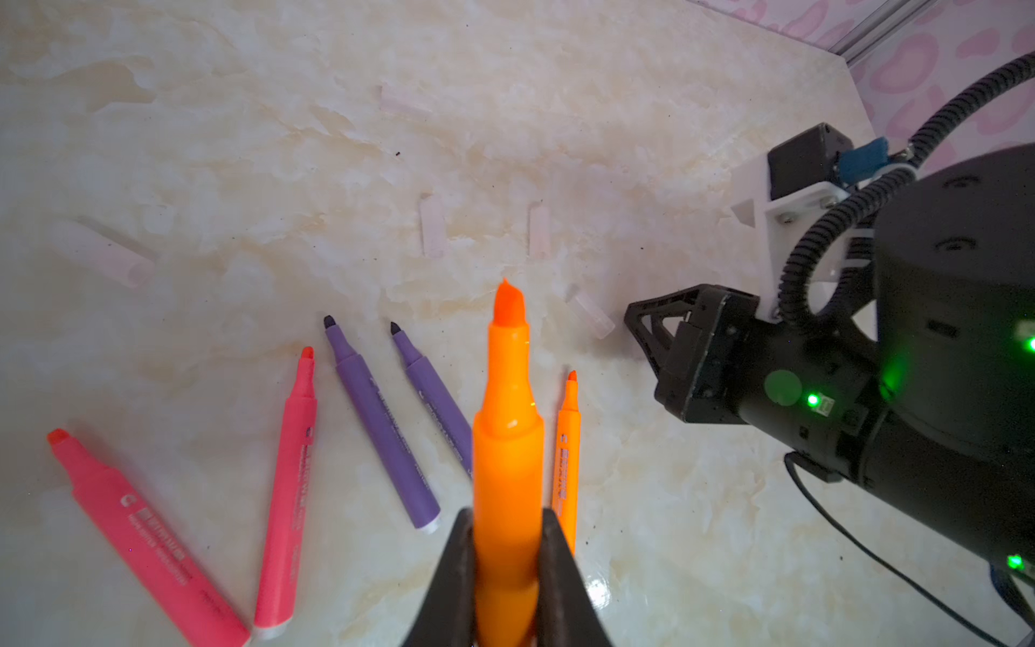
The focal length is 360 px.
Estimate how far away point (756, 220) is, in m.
0.194
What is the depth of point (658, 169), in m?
0.345
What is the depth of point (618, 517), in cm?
24.4
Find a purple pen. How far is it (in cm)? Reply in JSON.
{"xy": [383, 429], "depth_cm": 19.5}
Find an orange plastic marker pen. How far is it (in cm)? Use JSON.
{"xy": [512, 576], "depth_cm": 6.8}
